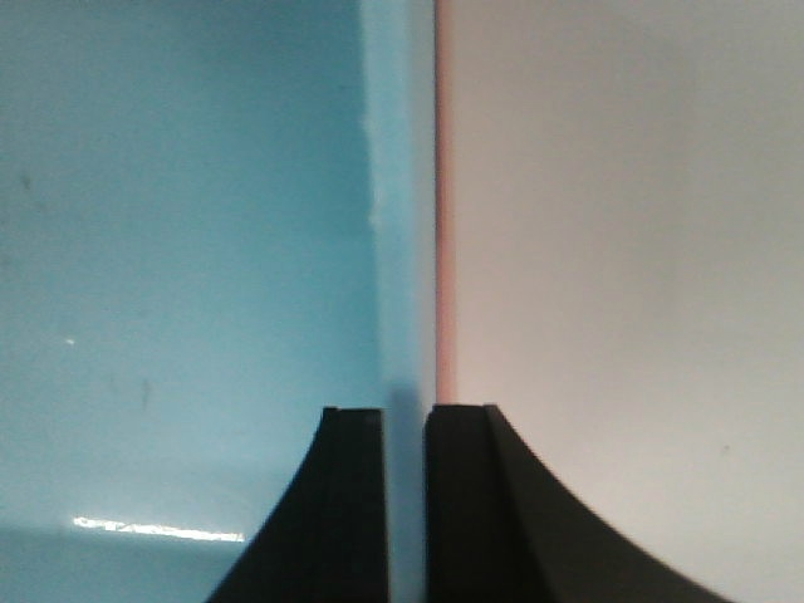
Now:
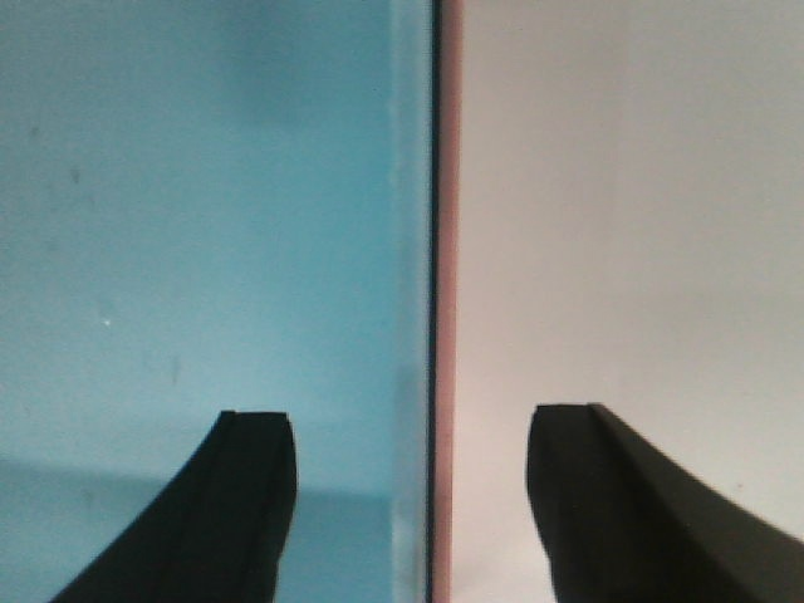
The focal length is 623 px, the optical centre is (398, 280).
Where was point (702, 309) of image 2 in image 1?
[678, 286]
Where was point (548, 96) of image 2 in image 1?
[536, 108]
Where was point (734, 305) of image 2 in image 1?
[706, 282]
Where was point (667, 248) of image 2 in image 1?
[644, 233]
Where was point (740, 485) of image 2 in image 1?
[724, 446]
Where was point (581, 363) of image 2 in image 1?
[575, 338]
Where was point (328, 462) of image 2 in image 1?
hidden
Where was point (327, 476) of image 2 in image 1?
hidden
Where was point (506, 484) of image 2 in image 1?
hidden
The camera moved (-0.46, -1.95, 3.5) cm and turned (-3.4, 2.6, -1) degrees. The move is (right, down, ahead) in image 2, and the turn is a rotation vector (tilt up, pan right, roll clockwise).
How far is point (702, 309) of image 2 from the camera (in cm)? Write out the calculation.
In image 1: (678, 286)
Lens distortion: small
With the camera's turn undone = (678, 286) rotated by (3.4, -2.6, 1) degrees = (645, 254)
Disparity in x = 645 - 702 = -57 px
Pixels from centre = 645 - 398 = 247 px
Depth = (focal length * move right - pixels from centre * move ahead) / disparity = (623 * (-0.46) - 247 * 3.5) / (-57) = (-286.58 - 864.5) / (-57) = -1151.08 / (-57) = 20.2 cm
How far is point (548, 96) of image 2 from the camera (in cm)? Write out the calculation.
In image 1: (536, 108)
Lens distortion: small
With the camera's turn undone = (536, 108) rotated by (3.4, -2.6, 1) degrees = (512, 72)
Disparity in x = 512 - 548 = -36 px
Pixels from centre = 512 - 398 = 114 px
Depth = (focal length * move right - pixels from centre * move ahead) / disparity = (623 * (-0.46) - 114 * 3.5) / (-36) = (-286.58 - 399) / (-36) = -685.58 / (-36) = 19.0 cm
